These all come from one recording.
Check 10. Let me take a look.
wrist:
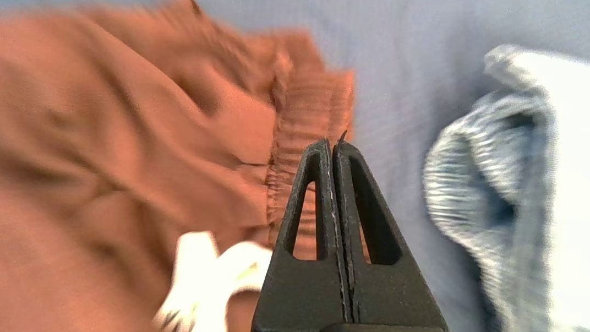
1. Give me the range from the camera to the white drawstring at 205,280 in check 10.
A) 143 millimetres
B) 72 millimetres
A
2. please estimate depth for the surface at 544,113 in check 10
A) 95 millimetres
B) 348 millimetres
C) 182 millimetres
C
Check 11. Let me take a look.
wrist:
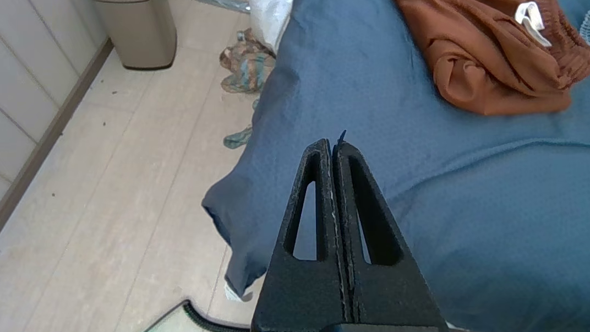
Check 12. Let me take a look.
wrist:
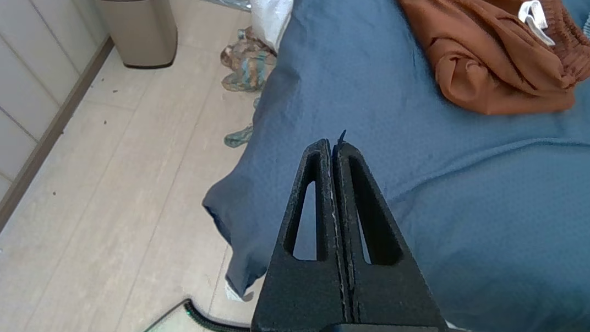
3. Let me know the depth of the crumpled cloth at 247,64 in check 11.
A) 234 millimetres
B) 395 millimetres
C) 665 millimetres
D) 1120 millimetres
D
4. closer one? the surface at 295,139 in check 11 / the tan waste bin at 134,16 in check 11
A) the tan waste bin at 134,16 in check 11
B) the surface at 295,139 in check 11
B
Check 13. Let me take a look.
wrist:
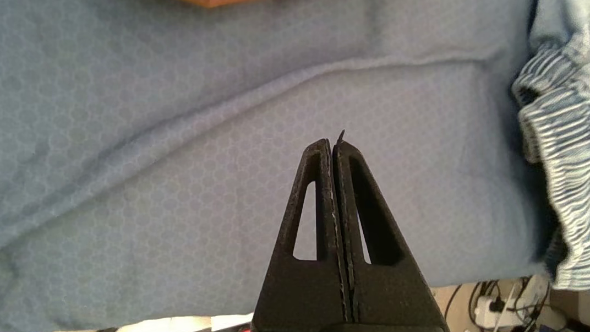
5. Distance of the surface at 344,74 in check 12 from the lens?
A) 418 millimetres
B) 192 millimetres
A
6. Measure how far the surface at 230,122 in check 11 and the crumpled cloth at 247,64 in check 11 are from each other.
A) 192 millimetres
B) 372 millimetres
A
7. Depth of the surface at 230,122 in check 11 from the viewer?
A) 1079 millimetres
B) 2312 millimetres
A
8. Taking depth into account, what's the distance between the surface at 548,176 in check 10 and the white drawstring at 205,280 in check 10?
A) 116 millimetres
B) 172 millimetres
B
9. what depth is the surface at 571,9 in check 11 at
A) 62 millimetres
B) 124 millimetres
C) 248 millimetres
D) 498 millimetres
D
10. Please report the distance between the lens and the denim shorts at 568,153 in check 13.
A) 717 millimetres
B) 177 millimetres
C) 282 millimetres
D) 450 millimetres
C
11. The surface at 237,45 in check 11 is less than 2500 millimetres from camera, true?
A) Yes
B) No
A
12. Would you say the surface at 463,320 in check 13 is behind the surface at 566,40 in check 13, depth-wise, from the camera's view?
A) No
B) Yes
B
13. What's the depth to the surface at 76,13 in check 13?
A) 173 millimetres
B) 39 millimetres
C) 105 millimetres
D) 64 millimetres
A
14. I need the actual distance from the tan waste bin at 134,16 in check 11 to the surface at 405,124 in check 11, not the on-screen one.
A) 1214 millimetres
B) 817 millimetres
B
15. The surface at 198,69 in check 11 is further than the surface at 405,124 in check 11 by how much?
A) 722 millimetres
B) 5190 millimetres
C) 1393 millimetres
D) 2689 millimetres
A
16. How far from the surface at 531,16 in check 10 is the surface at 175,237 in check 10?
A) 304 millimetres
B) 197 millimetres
A
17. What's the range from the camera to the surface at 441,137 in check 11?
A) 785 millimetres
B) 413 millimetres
B
